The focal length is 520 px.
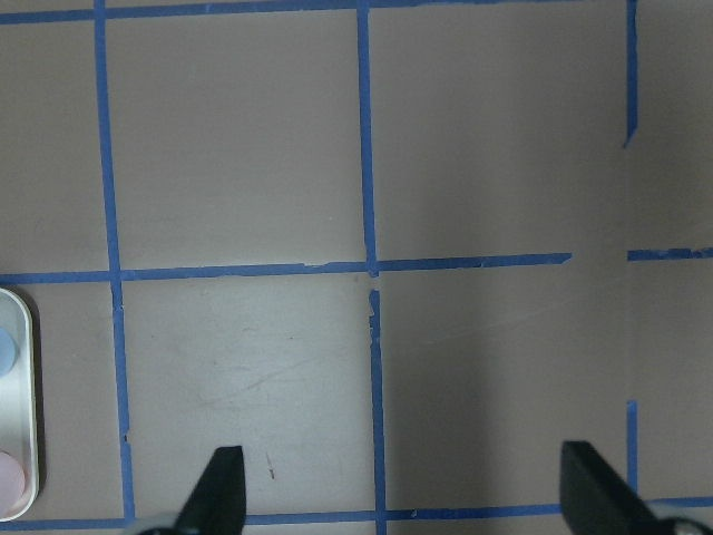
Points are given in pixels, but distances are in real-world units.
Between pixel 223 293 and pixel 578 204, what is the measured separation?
340mm

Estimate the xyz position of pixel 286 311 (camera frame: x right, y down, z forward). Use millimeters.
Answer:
(-68, 39, 484)

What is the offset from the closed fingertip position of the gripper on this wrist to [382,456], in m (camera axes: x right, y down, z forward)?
(0.009, 0.120, 0.331)

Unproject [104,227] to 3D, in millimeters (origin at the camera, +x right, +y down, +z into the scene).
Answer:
(-237, -39, 480)

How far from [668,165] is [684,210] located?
0.044 meters

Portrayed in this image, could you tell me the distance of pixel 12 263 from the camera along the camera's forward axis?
0.482 metres

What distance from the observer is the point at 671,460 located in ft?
1.607

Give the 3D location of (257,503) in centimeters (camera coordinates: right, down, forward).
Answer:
(-9.7, 22.4, 49.5)

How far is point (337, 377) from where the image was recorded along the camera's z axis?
487mm

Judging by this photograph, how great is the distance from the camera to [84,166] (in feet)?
1.565

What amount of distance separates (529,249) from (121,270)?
0.380 m

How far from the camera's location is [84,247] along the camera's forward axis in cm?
48.1

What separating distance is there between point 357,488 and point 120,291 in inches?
11.45

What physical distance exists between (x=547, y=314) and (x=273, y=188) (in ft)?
0.920

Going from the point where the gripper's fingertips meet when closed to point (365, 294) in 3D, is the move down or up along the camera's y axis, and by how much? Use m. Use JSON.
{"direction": "up", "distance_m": 0.034}

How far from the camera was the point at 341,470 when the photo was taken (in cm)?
49.2

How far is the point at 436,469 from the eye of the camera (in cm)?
49.2

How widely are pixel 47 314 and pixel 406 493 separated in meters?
0.379

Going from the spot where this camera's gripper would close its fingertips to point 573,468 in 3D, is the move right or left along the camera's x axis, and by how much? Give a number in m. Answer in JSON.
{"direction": "right", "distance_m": 0.044}

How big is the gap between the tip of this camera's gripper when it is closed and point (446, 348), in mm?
332

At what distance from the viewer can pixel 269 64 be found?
1.545 ft

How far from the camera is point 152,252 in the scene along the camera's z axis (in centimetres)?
48.1
